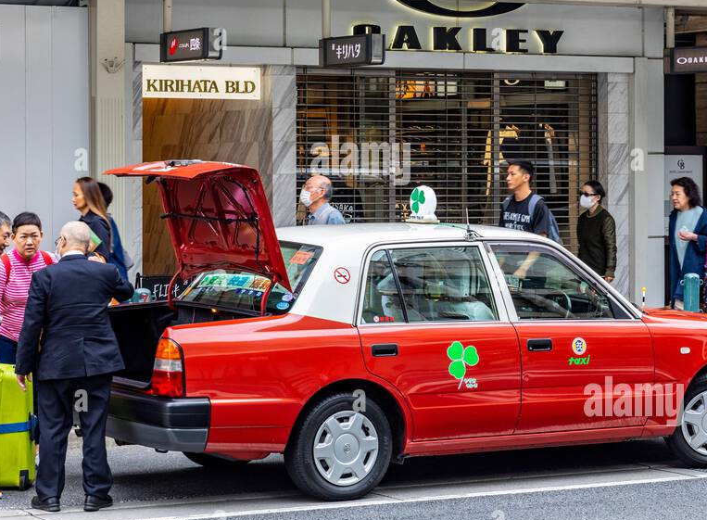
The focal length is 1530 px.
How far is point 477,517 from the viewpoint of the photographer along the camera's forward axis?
8.55 metres

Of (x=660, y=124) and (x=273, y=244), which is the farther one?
(x=660, y=124)

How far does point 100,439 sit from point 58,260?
1046mm

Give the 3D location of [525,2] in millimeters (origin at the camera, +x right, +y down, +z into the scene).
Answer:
(1941, -2900, 17178)

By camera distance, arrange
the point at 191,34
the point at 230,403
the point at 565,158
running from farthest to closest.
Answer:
the point at 565,158 → the point at 191,34 → the point at 230,403

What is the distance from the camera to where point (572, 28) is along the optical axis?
1759 cm

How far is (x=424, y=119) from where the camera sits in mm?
17076

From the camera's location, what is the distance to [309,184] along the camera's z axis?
12457 mm

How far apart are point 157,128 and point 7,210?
1.85 m

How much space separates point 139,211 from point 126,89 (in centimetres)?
124

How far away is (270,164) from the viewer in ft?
52.8

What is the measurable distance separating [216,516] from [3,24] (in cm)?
759

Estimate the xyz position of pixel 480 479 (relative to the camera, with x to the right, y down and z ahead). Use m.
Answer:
(0.80, 1.39, 9.77)

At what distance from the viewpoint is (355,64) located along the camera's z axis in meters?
14.7

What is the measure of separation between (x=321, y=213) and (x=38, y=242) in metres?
3.07

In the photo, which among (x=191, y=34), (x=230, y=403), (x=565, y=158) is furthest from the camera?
(x=565, y=158)

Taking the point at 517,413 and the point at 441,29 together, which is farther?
the point at 441,29

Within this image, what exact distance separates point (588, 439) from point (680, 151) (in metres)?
9.95

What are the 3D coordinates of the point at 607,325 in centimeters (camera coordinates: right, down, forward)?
(157, 41, 953)

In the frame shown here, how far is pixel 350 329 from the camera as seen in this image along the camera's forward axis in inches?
348

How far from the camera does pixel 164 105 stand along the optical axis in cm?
1566

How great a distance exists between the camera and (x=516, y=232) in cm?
964

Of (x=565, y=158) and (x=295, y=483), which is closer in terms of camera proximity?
(x=295, y=483)
